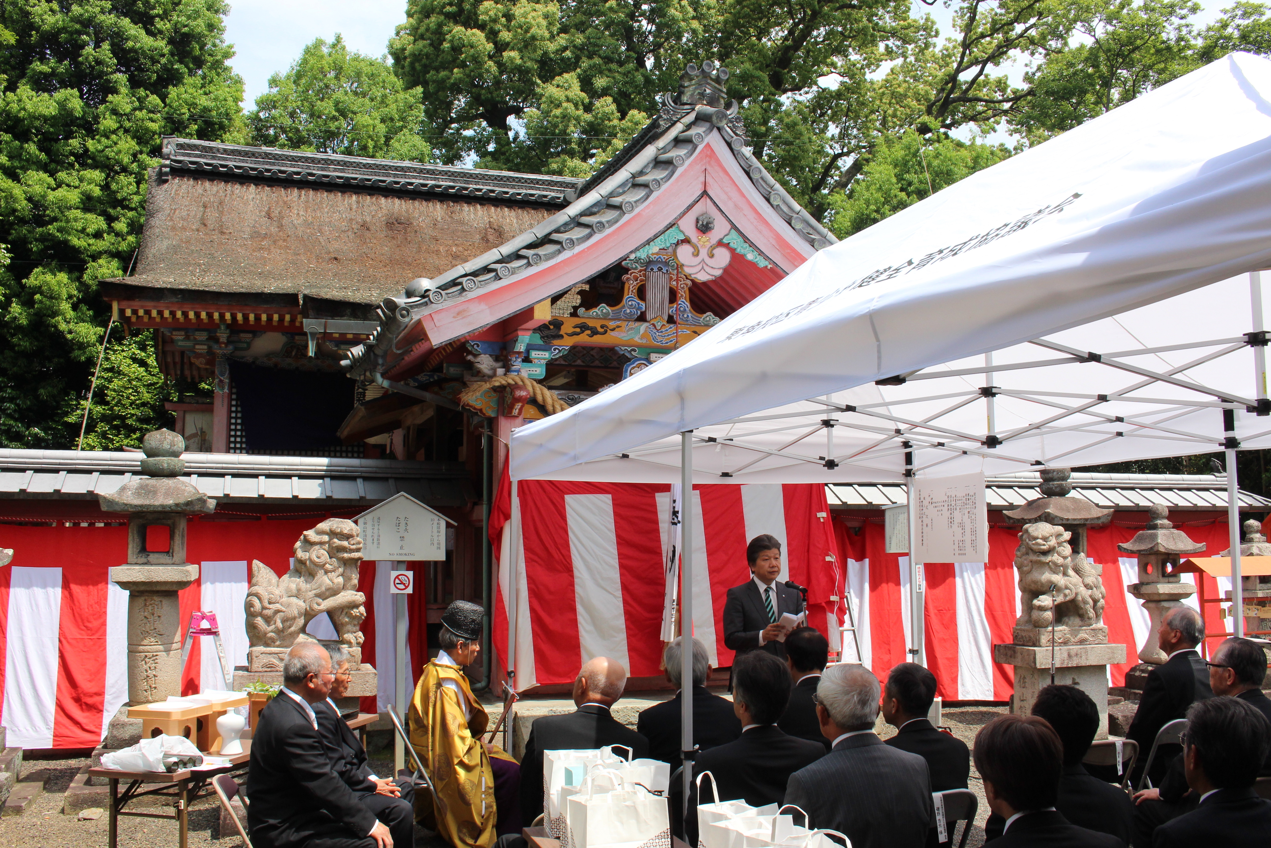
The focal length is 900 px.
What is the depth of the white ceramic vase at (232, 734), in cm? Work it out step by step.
Endpoints: (230, 708), (230, 755)
Actual size ~ 28.5 cm
Apparent size = 755 - 708 = 47 px
Distance from the camera = focal length * actual size / apparent size = 900 * 28.5 / 47 = 545.7 cm
